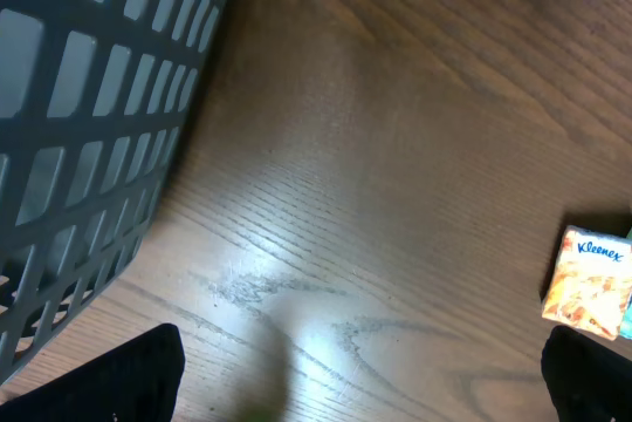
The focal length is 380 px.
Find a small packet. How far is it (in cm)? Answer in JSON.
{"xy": [600, 258], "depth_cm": 28.1}
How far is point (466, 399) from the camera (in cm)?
34.0
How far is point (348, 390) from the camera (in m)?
0.333
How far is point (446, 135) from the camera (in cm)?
28.6
